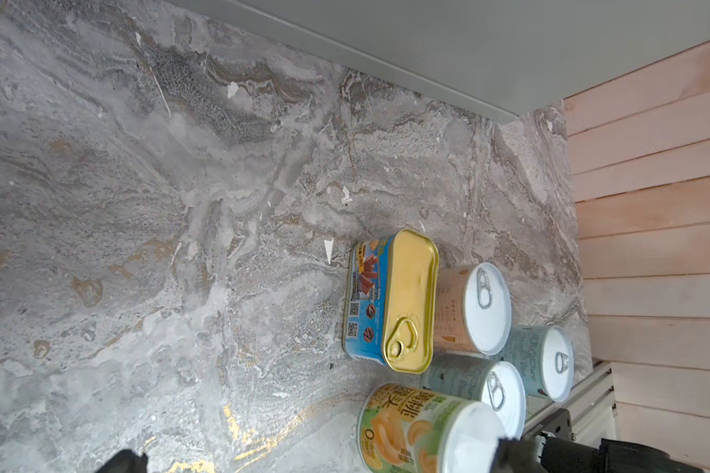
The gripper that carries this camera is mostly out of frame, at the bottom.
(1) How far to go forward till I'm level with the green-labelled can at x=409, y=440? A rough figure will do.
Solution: 11 cm
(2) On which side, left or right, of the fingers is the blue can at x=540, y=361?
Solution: right
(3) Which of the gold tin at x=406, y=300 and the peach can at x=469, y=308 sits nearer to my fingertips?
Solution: the gold tin
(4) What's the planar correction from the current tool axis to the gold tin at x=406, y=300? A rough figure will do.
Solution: 7 cm right, 6 cm down
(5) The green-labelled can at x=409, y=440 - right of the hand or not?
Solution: yes
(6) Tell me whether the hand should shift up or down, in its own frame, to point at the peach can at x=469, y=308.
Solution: down
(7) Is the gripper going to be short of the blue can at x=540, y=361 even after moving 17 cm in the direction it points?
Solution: yes
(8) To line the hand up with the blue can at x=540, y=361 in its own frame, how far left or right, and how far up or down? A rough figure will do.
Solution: 24 cm right, 16 cm down
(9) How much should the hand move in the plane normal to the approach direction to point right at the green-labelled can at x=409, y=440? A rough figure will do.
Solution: 7 cm right, 13 cm down
